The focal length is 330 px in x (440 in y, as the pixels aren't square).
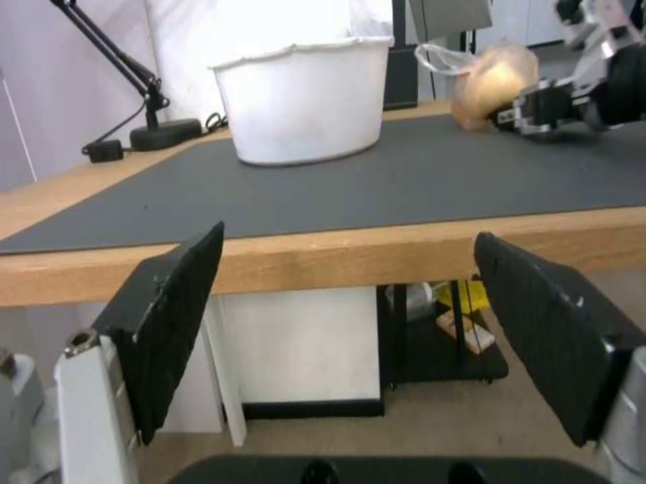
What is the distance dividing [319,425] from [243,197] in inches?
37.55

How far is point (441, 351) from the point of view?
3.976 ft

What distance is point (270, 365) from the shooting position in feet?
3.705

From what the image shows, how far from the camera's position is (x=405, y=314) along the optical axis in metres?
1.216

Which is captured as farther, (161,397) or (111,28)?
(111,28)

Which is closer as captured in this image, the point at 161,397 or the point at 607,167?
the point at 161,397

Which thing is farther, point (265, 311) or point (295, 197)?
point (265, 311)

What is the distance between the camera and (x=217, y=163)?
1.485ft

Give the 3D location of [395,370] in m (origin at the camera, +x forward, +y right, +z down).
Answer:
(1.172, 0.261, 0.345)

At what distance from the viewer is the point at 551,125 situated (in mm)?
345

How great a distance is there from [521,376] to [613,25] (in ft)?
3.585

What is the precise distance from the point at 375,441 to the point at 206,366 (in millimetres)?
579

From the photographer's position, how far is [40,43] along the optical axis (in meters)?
0.839

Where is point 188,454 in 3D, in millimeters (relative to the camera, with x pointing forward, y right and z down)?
(1088, -450, 535)

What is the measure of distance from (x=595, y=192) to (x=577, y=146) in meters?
0.117

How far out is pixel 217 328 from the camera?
41.09 inches

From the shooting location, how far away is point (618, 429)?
7.4 centimetres

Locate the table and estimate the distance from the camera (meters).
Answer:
[350, 251], 0.208 meters
